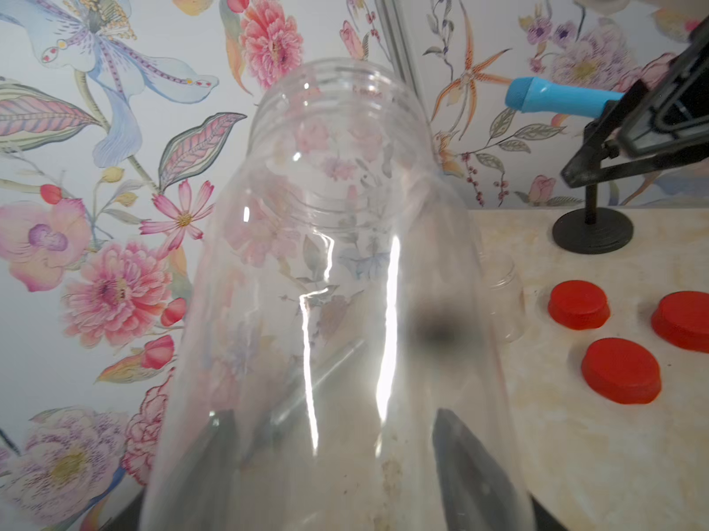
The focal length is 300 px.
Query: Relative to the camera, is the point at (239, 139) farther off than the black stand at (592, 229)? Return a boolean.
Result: False
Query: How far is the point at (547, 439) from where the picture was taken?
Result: Roughly 380 mm.
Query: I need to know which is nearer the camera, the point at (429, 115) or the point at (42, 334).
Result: The closer one is the point at (42, 334).
